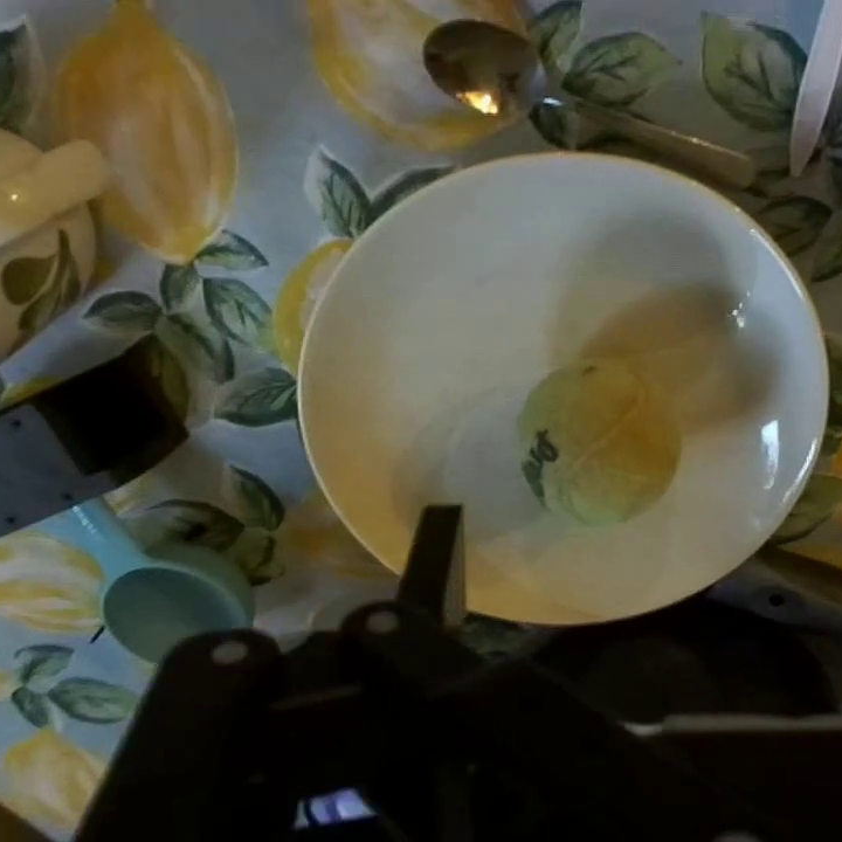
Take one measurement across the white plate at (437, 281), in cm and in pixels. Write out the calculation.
Real span: about 21.1 cm
Opposite edges: (337, 270), (793, 501)
Apparent span = sqrt((793 - 337)^2 + (501 - 270)^2) = 511 px
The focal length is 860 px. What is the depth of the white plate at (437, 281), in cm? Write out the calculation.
Depth = focal length * real span / apparent span = 860 * 21.1 / 511 = 35.5 cm
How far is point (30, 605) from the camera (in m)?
0.45
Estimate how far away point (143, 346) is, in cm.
37.2
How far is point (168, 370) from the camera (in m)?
0.38
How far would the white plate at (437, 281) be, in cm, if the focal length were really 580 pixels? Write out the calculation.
Depth = focal length * real span / apparent span = 580 * 21.1 / 511 = 23.9 cm
